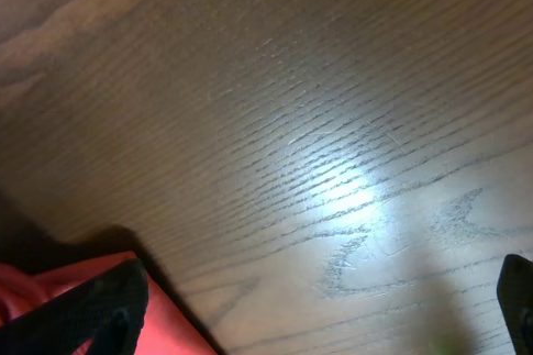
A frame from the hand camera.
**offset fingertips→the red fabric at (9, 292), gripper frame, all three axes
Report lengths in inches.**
Head 7.8 in left, 4.0 in down and 3.7 in forward.

